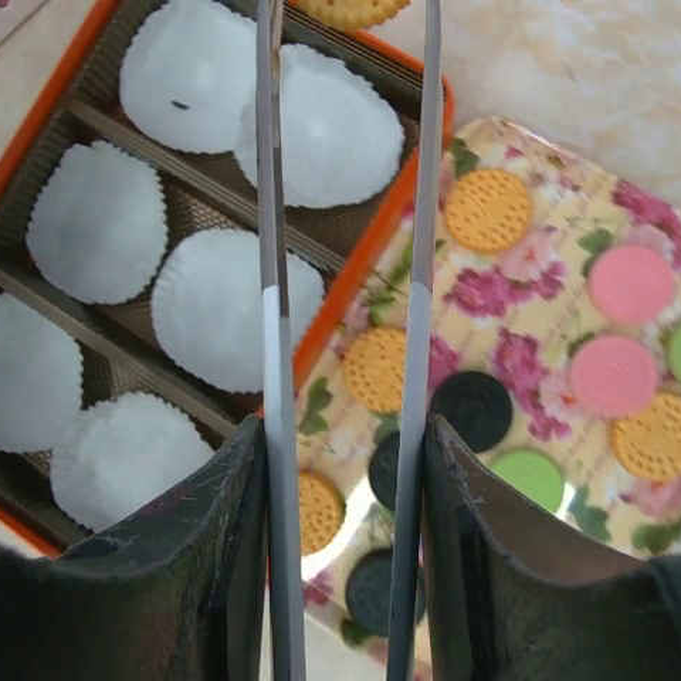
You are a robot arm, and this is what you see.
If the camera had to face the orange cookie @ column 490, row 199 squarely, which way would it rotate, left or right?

right

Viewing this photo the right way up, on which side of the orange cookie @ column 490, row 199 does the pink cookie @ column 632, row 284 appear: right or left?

right

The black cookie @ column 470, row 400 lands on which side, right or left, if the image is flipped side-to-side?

left

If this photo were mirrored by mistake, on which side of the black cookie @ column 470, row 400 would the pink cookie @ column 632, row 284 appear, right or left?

left

